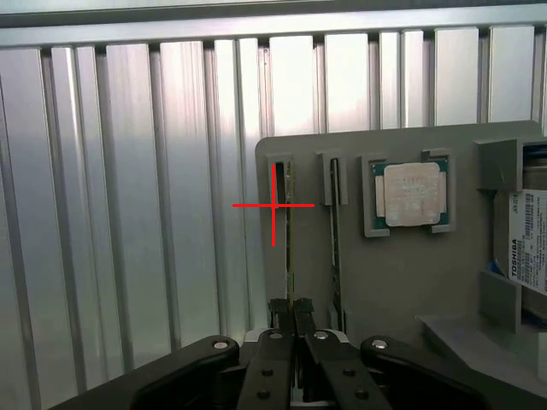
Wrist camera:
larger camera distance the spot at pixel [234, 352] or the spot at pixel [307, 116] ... The spot at pixel [307, 116].
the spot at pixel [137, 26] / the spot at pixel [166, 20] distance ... 0.021 m.
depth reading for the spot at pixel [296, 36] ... 0.244 m.
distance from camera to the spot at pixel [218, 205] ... 0.256 m.
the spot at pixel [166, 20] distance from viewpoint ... 0.244 m.
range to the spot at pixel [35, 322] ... 0.266 m.
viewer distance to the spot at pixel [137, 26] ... 0.242 m.
